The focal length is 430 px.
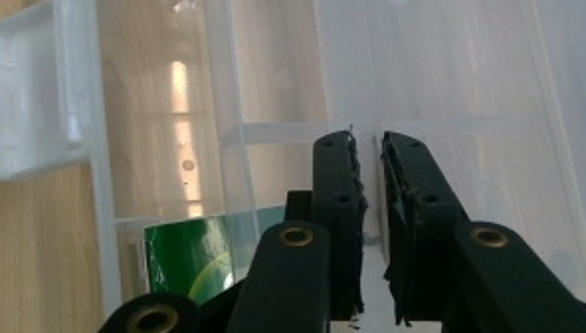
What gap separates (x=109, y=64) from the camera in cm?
26.1

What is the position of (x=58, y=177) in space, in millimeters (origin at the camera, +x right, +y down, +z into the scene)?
(-124, 5, 239)

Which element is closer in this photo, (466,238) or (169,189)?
(466,238)

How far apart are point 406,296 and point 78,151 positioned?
13.3cm

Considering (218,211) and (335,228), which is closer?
(335,228)

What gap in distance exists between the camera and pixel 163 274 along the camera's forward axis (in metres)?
0.18

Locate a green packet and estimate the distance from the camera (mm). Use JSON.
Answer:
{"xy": [191, 264], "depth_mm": 185}

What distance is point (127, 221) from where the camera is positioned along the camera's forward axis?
245 mm

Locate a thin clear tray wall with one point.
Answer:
(365, 52)

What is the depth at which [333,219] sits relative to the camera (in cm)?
7.7

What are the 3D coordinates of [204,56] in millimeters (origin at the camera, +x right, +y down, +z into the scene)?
(-58, -73, 287)

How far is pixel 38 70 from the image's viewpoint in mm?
187

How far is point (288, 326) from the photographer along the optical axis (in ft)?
0.18

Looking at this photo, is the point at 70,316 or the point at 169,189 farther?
the point at 169,189

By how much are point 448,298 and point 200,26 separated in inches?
10.29

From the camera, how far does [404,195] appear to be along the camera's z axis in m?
0.08

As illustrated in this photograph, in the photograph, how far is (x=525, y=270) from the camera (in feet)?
0.20

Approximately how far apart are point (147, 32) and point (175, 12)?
0.02 meters

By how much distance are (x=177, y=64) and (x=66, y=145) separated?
13.3 centimetres
